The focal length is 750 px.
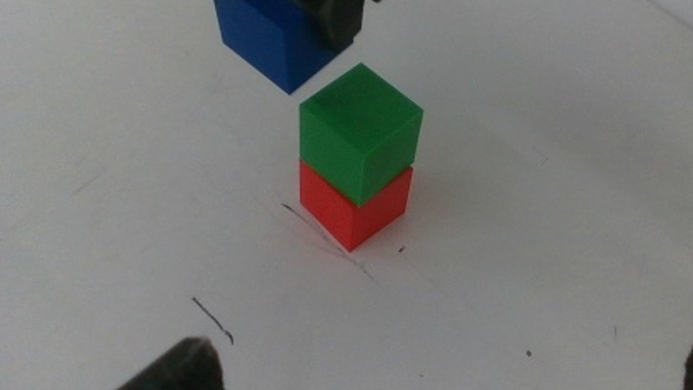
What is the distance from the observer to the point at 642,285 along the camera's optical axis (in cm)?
47.8

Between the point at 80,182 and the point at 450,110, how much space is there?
260 millimetres

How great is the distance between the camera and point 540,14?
626mm

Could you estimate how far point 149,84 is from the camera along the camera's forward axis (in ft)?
1.82

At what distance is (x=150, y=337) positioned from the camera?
0.44 meters

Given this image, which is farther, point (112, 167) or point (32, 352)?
point (112, 167)

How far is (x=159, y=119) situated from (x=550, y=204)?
279 mm

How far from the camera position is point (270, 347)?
17.38 inches

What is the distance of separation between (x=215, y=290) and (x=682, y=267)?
0.996 feet

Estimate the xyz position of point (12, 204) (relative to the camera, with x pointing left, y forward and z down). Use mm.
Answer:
(207, 490, 6)

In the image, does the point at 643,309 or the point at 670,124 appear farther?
the point at 670,124

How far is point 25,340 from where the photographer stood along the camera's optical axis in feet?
1.44

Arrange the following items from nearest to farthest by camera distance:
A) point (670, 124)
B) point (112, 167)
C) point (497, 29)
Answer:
point (112, 167)
point (670, 124)
point (497, 29)

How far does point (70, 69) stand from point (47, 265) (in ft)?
0.54

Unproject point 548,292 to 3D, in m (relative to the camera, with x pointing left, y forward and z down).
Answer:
(-0.129, 0.472, 0.062)

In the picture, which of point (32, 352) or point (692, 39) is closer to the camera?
point (32, 352)

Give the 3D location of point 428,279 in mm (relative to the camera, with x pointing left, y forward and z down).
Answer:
(-52, 473, 53)

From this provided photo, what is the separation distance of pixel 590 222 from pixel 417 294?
0.14 metres

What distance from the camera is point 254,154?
523mm

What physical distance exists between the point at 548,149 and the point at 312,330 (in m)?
0.22

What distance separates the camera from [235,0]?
1.134 ft

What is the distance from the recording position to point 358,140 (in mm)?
407

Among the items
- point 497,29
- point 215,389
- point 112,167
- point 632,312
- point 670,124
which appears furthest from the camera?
point 497,29
